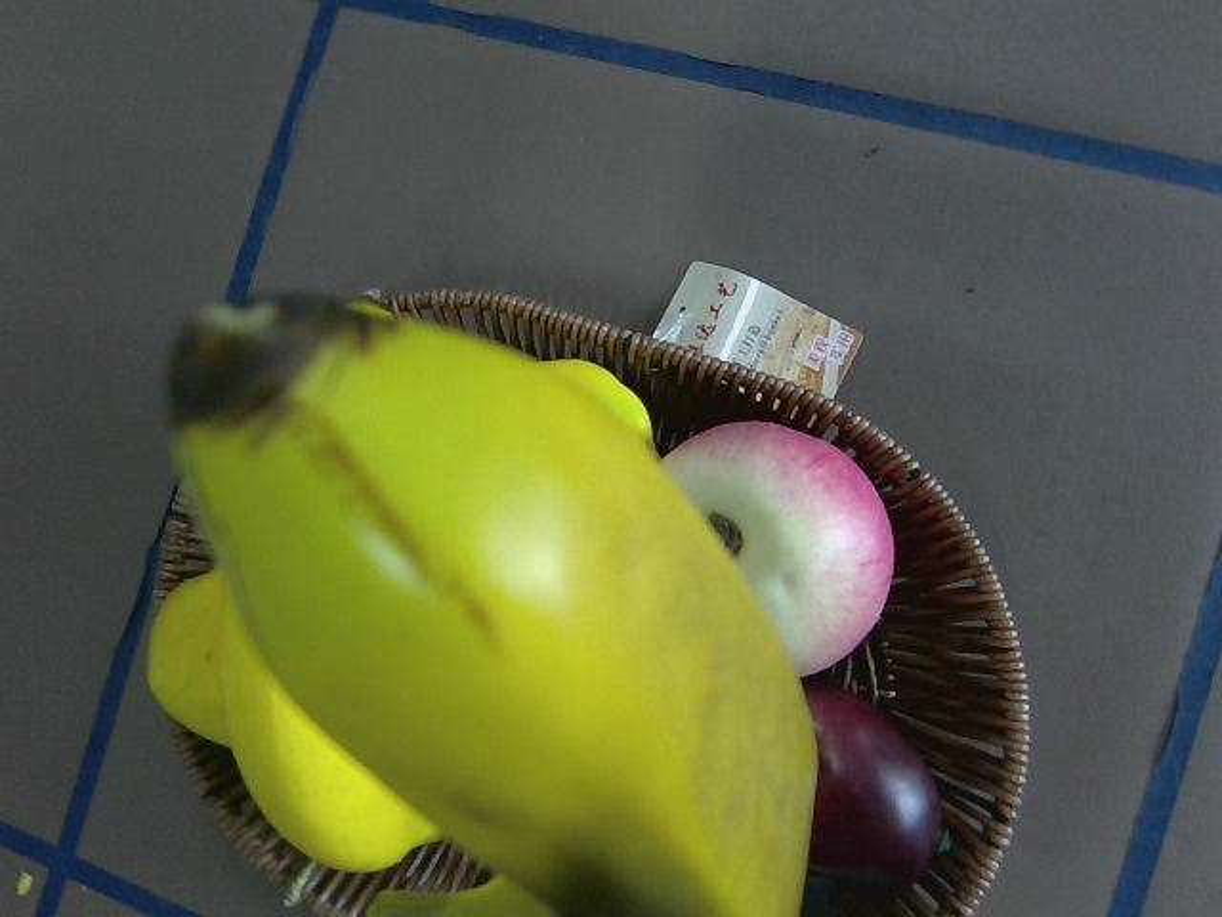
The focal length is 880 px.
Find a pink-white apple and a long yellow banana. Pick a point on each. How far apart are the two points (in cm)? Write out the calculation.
Pink-white apple: pixel (795, 511), depth ≈ 26.0 cm
Long yellow banana: pixel (472, 574), depth ≈ 9.8 cm
Offset in the image plane ≈ 6.9 cm
Depth offset = 26.0 − 9.8 = 16.2 cm
Total distance = √(offset in the image plane² + depth offset²) = √(6.9² + 16.2²) = 17.6 cm
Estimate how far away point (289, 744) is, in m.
0.250
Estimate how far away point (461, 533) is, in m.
0.099
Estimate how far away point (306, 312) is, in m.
0.104
